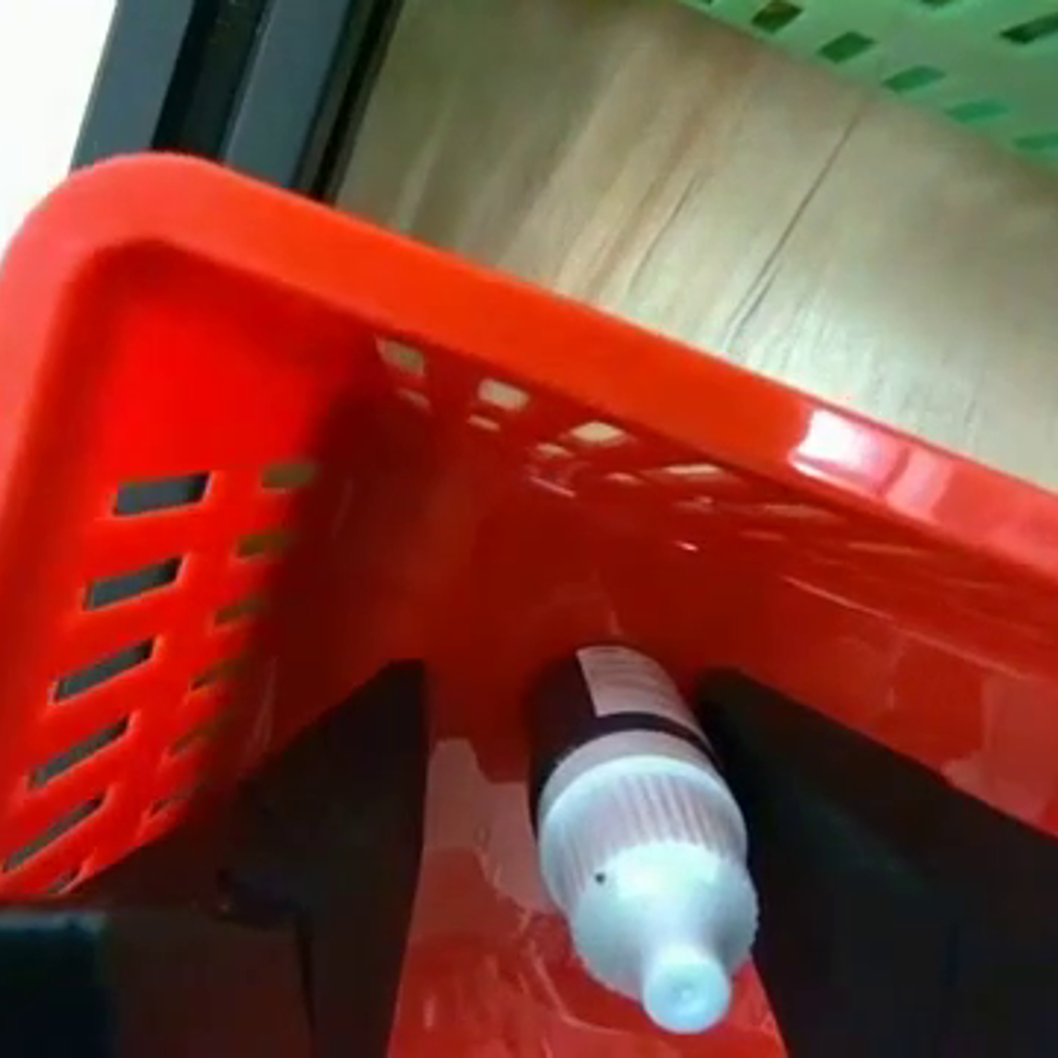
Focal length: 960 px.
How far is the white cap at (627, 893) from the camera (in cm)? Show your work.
Physical span ~ 1.4 cm
Opposite edges: (560, 904), (743, 875)
Span in the image = sqrt((743 - 560)**2 + (904 - 875)**2) = 185 px
Depth = focal length * physical span / span in the image = 960 * 1.4 / 185 = 7.3 cm
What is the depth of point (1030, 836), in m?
0.07
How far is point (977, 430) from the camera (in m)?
0.11
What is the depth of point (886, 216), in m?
0.10
